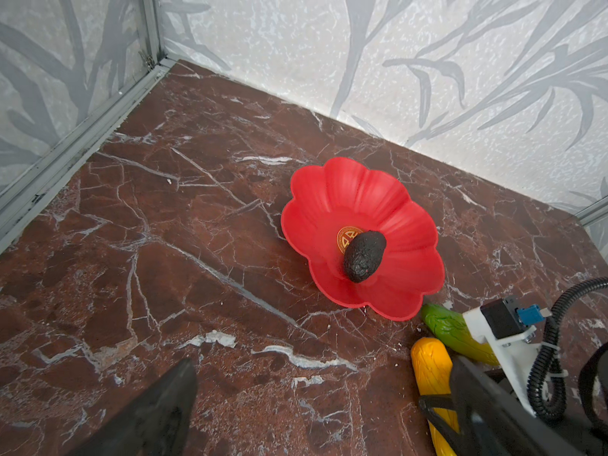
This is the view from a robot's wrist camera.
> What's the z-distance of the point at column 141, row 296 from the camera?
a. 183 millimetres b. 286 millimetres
b. 286 millimetres
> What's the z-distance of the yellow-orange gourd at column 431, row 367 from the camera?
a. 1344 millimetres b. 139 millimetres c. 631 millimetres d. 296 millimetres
d. 296 millimetres
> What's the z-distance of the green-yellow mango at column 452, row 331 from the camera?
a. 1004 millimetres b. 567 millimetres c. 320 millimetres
c. 320 millimetres
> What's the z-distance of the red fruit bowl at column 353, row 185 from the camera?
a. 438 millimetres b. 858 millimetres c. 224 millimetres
a. 438 millimetres
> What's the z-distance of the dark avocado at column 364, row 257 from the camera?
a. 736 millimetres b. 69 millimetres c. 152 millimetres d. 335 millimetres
d. 335 millimetres
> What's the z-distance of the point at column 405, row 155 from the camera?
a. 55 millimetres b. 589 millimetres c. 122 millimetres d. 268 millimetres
b. 589 millimetres
